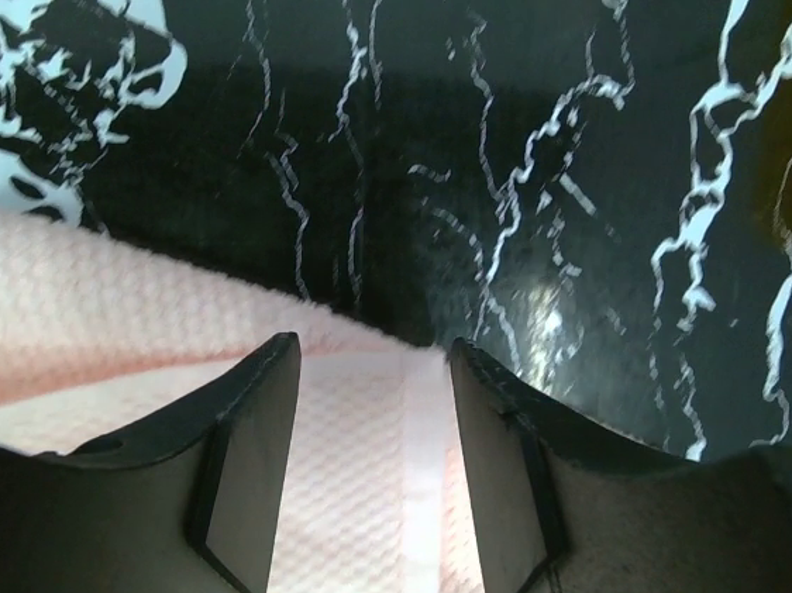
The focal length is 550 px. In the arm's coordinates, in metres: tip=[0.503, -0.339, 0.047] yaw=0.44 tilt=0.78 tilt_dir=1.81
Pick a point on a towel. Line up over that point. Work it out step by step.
Towel: at (68, 331)
Spot straight below the gripper: (362, 339)
Gap right in the image ≈ -0.082 m
Gap up in the image ≈ 0.006 m
Image right, in the arm's axes = (cos(yaw), sin(yaw)) = (cos(0.44), sin(0.44)) = (0.905, 0.426)
Image up, in the arm's axes = (-sin(yaw), cos(yaw)) = (-0.426, 0.905)
Move = gap right · image right + gap up · image up = -0.082 · (0.905, 0.426) + 0.006 · (-0.426, 0.905) = (-0.077, -0.030) m
Target = tip + move = (0.503, -0.339) + (-0.077, -0.030) = (0.426, -0.369) m
Distance to move = √((-0.077)² + (-0.030)²) = 0.083 m
Lined up to begin with (within 0.02 m)? 0.083 ≥ 0.02, so no
